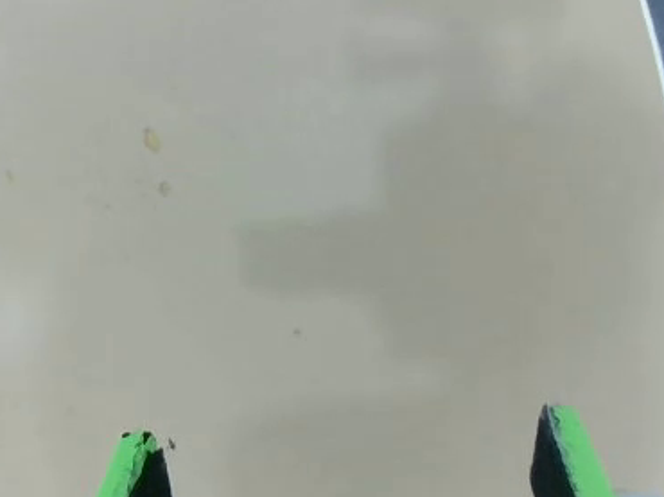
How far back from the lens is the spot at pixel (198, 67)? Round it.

27cm or so.

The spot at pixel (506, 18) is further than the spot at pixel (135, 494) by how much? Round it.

14cm farther.

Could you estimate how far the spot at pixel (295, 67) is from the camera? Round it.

26cm.

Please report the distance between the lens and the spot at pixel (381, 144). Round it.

Estimated at 27cm.

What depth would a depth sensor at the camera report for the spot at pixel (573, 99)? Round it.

Around 26cm.

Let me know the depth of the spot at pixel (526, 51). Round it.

Estimated at 25cm.

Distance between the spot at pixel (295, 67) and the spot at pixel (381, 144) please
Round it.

My estimate is 5cm.

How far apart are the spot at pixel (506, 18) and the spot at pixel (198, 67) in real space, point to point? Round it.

About 13cm.

